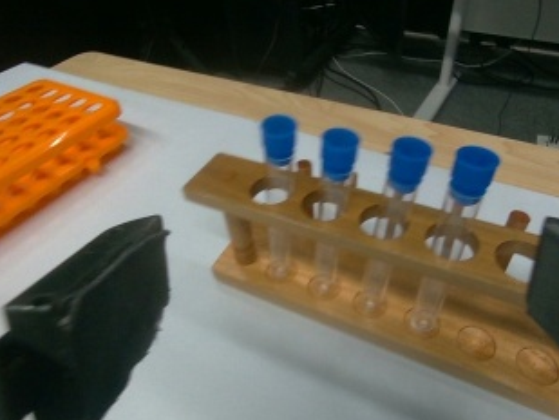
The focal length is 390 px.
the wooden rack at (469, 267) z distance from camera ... 16 centimeters.
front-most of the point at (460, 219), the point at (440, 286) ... The point at (460, 219).
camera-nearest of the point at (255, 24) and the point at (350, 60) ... The point at (255, 24).
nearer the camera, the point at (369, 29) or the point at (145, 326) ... The point at (145, 326).
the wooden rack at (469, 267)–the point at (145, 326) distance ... 13 centimeters.
